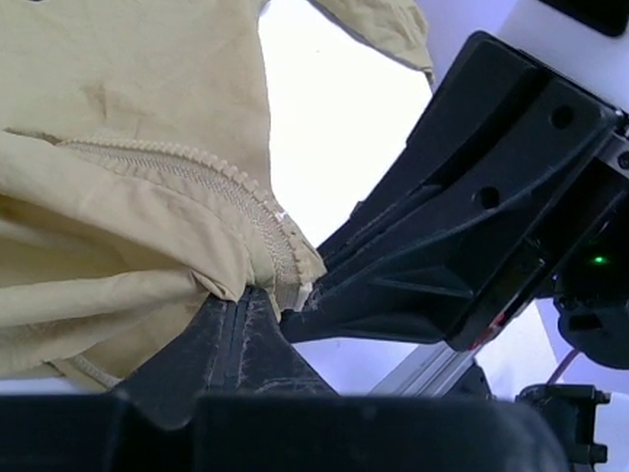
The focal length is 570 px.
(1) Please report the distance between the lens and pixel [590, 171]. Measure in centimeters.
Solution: 20.1
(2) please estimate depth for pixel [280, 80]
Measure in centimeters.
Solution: 49.6
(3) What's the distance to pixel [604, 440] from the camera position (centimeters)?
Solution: 43.3
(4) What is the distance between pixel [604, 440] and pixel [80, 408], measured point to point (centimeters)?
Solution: 47.8
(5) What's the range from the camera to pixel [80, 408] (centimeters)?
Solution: 3.4
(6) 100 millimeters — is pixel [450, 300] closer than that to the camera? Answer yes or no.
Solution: no
